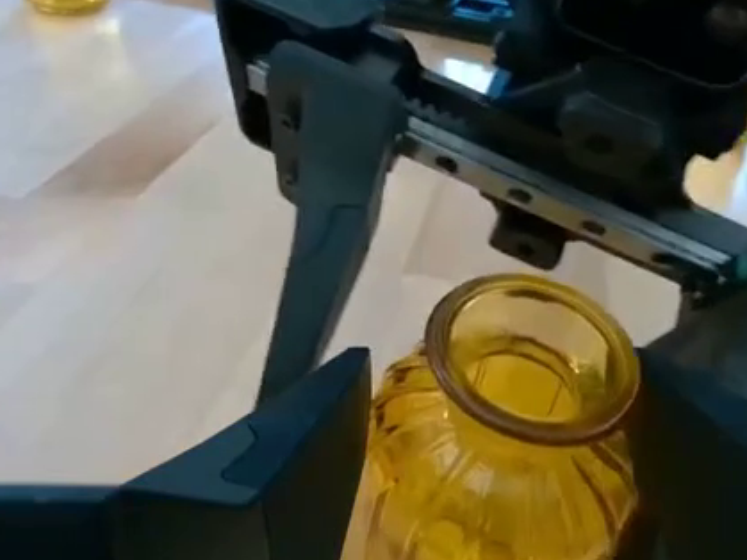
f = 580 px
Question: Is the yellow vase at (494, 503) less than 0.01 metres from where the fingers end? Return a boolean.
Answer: False

